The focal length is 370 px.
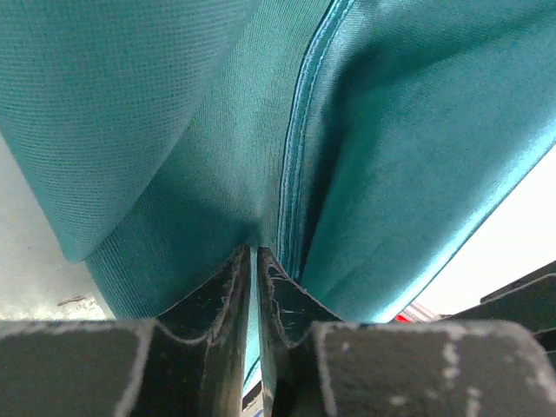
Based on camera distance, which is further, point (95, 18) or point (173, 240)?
point (173, 240)

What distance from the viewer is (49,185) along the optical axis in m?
0.086

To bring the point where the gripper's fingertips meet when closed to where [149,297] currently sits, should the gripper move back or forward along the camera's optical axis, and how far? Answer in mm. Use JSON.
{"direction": "back", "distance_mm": 28}

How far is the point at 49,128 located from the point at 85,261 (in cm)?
4.3

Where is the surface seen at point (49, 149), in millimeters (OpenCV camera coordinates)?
(-52, -13, 81)

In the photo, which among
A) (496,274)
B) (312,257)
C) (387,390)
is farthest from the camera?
(496,274)

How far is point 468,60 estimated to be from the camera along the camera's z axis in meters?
0.138

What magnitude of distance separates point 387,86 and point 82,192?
0.373 feet

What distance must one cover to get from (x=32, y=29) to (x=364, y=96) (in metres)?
0.113

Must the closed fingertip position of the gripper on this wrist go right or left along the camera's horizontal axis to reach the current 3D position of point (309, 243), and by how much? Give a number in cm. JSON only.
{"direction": "right", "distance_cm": 2.6}

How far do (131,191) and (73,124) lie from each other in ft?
0.076

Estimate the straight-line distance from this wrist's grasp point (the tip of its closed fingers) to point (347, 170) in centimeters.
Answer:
5.3

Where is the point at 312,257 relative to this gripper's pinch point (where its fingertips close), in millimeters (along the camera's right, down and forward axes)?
(27, 4, 22)

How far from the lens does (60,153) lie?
8.3cm

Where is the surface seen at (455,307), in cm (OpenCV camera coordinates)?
(34.4, 19.2, 74.9)

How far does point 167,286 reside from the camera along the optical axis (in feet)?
0.406

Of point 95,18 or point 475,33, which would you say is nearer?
point 95,18

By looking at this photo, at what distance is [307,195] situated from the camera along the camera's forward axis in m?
0.157

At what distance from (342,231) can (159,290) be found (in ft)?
0.258

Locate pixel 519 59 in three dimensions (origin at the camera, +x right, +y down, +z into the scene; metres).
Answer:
(0.083, -0.052, 0.135)

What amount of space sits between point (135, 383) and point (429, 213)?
0.469 ft

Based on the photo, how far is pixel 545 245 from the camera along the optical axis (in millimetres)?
594

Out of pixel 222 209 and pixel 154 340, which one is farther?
pixel 222 209

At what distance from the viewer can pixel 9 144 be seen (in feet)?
0.253

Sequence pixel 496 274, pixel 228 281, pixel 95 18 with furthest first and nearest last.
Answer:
pixel 496 274
pixel 228 281
pixel 95 18

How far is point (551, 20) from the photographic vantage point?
0.128 m

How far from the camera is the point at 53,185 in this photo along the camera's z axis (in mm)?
86
